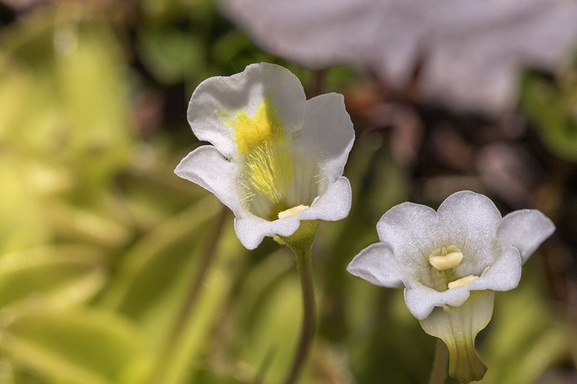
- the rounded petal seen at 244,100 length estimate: 1.2 cm.
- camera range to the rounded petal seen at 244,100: 8.3 cm.
